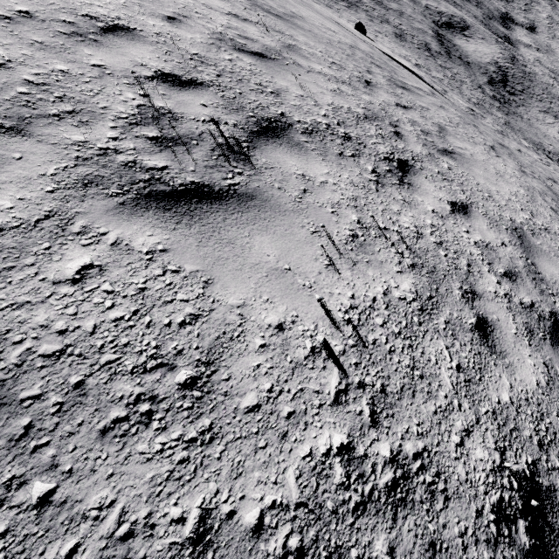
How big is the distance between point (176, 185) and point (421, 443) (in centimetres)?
246

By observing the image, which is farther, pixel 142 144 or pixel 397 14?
pixel 397 14

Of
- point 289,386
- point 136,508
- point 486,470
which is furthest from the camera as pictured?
point 486,470

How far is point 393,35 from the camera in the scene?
41688 mm

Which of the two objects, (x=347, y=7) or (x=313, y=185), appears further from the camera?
(x=347, y=7)

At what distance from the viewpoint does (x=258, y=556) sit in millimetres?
1150

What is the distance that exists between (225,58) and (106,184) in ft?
11.1

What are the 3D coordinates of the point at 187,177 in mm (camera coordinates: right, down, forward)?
(-760, -840, 2307)

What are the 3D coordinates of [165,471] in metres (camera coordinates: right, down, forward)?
(-0.49, 0.82, 1.19)

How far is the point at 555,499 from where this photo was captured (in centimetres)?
181

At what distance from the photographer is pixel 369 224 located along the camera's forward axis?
293 cm

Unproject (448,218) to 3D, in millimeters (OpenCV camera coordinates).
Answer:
(2262, -812, 3740)

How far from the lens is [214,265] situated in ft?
6.18

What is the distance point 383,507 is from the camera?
142 cm

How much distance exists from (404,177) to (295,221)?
8.07ft

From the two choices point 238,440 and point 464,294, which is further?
point 464,294

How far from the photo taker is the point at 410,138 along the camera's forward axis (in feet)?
17.5

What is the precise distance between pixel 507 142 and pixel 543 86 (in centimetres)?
8653

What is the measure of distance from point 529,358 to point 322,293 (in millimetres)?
2110

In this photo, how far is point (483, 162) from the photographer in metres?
6.38

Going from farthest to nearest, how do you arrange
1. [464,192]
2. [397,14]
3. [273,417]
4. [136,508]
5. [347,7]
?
[397,14]
[347,7]
[464,192]
[273,417]
[136,508]

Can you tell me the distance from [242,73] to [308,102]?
3.48 feet

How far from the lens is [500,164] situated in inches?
275
